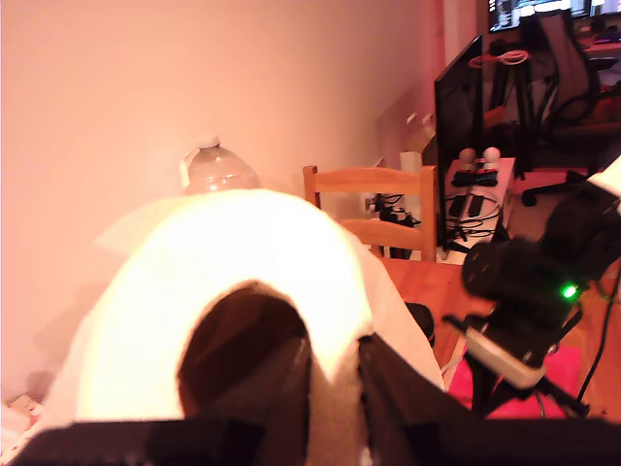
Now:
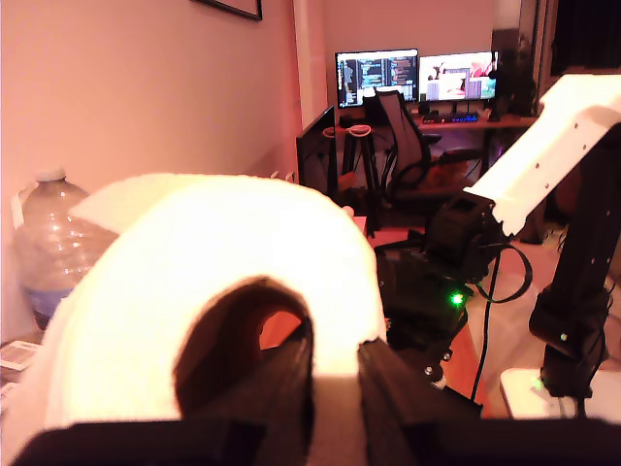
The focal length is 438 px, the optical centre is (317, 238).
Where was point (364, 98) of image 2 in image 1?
[521, 18]
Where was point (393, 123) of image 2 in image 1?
[554, 48]
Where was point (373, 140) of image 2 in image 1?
[529, 67]
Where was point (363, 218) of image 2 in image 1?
[511, 160]
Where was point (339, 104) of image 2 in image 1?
[490, 28]
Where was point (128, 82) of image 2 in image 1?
[269, 42]
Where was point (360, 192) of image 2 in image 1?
[510, 129]
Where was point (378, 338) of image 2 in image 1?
moved
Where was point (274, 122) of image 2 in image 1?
[413, 59]
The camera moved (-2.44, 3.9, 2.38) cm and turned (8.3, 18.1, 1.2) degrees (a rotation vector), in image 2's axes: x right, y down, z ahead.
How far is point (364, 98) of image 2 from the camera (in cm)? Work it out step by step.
In image 1: (521, 18)
Lens distortion: small
With the camera's turn undone = (521, 18) rotated by (-8.3, -18.1, -1.2) degrees = (360, 105)
Disparity in y = 105 - 98 = 7 px, too small to triangulate
Estimated depth: about 264.1 cm
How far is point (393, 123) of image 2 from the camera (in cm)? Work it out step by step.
In image 1: (554, 48)
Lens distortion: small
With the camera's turn undone = (554, 48) rotated by (-8.3, -18.1, -1.2) degrees = (387, 132)
Disparity in y = 132 - 123 = 9 px, too small to triangulate
Estimated depth: about 216.1 cm
